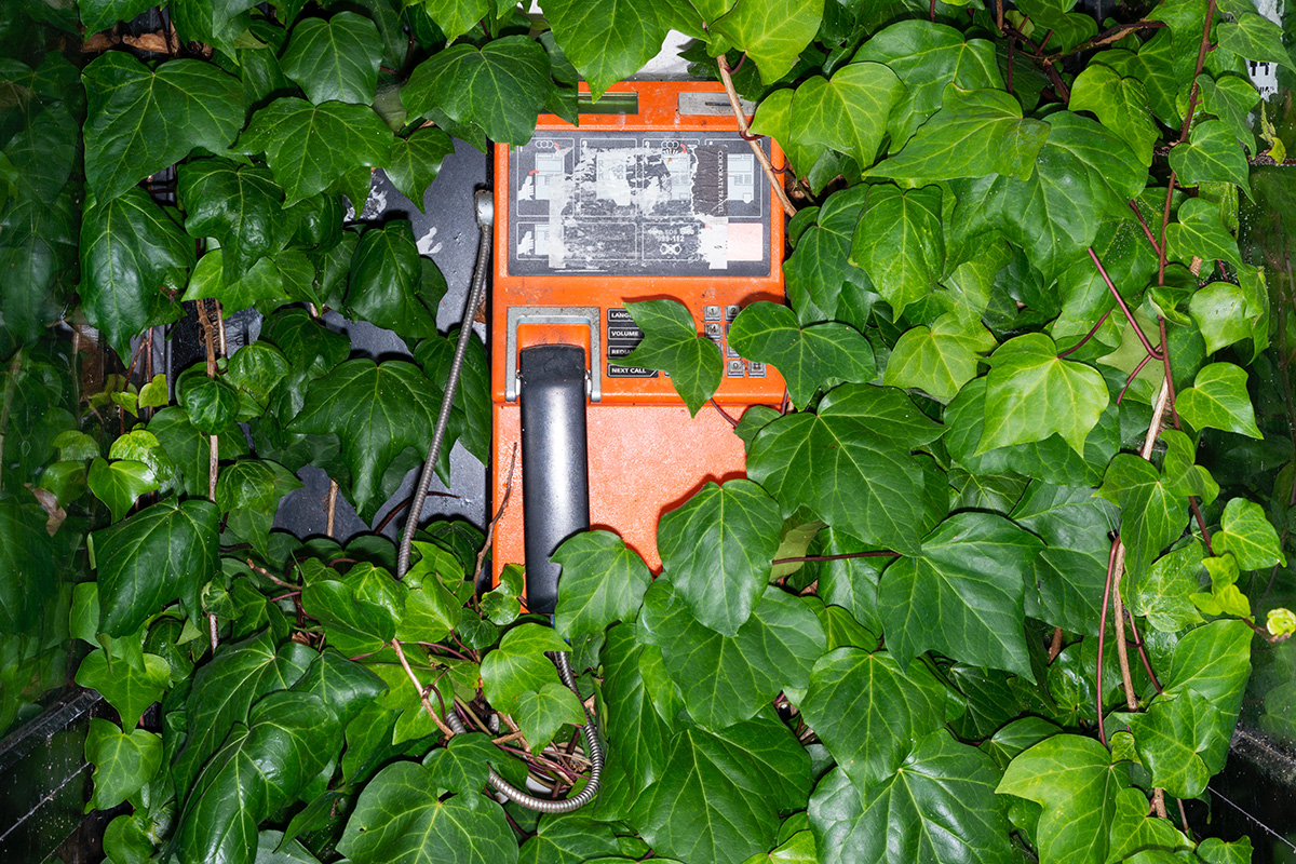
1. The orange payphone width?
Roughly 9.4 inches.
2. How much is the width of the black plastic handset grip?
Roughly 1.8 inches.
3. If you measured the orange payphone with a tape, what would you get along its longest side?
Roughly 16.9 inches.
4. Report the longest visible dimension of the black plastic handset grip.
Roughly 7.9 inches.
